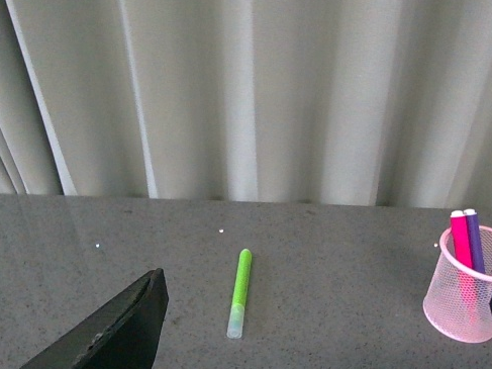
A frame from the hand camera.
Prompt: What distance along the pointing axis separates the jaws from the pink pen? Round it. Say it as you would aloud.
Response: Ten inches.

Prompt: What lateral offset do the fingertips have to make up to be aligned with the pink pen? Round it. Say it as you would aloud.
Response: Six inches right.

